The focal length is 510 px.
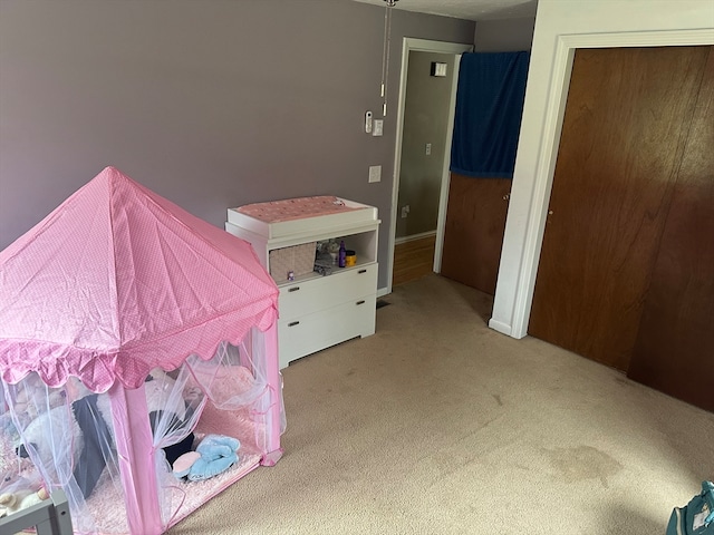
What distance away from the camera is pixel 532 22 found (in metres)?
3.67

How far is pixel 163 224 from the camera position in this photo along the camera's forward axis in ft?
6.08

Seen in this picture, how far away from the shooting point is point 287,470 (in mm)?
2273

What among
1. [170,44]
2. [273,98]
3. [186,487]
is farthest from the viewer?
[273,98]

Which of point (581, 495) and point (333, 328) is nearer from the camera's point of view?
point (581, 495)

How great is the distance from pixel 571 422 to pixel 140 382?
216 centimetres

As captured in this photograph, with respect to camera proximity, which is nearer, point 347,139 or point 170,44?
point 170,44

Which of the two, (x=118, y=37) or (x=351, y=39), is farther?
(x=351, y=39)

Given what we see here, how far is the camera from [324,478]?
7.34 feet

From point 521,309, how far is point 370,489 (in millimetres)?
1845

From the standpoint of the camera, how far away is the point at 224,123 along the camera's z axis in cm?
291

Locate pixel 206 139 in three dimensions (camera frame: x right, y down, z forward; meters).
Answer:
(-0.84, -0.72, 2.86)

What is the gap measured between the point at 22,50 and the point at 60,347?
1465 millimetres

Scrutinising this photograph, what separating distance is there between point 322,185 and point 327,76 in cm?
71

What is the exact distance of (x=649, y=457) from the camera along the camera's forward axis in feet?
8.04

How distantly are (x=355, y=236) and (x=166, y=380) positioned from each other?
1.73 meters

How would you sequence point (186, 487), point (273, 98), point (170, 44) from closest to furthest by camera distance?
1. point (186, 487)
2. point (170, 44)
3. point (273, 98)

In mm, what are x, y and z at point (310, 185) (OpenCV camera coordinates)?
(-314, -556, 3445)

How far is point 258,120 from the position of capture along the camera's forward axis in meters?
3.05

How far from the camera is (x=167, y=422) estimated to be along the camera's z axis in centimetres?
192

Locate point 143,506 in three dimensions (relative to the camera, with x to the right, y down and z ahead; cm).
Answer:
(-77, 86, 182)

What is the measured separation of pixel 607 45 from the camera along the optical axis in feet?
9.11

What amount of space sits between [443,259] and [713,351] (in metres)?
2.33
